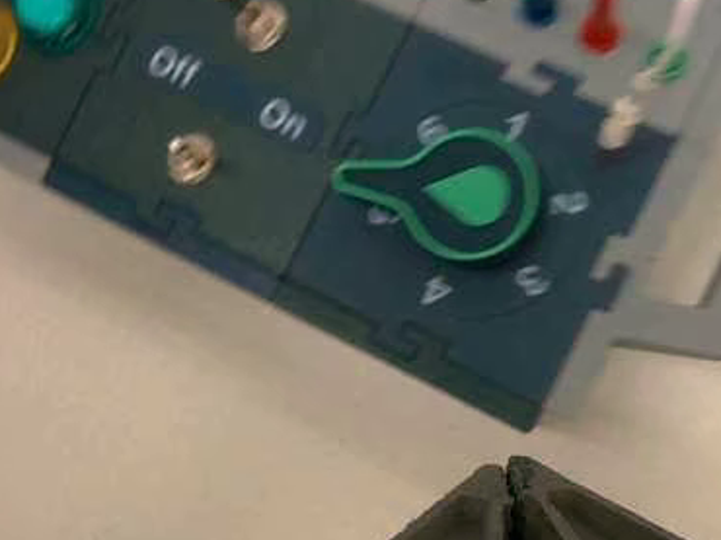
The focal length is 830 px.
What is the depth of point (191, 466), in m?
0.380
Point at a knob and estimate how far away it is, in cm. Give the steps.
Pixel: (466, 195)
Edges: (427, 148), (457, 259)
Apparent span = sqrt((457 - 427)**2 + (259 - 148)**2) = 115 px
True span ~ 3.7 cm
Depth = focal length * true span / apparent span = 830 * 3.7 / 115 = 26.7 cm
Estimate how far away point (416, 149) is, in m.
0.285
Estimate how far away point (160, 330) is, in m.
0.385
